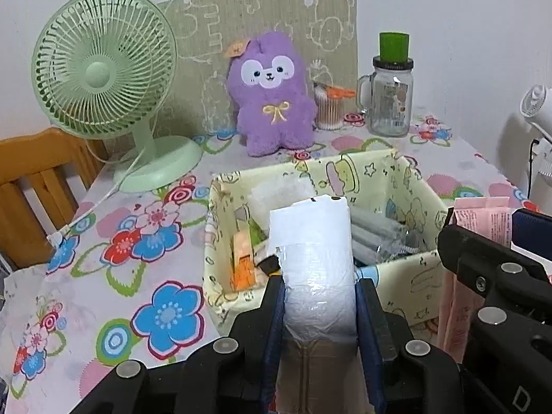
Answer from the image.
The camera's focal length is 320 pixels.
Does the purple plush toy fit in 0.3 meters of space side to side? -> yes
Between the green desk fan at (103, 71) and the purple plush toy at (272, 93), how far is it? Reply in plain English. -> The 3D distance between the purple plush toy and the green desk fan comes to 0.268 meters.
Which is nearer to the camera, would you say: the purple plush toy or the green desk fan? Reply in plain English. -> When the purple plush toy and the green desk fan are compared by distance to the camera, the closer is the green desk fan.
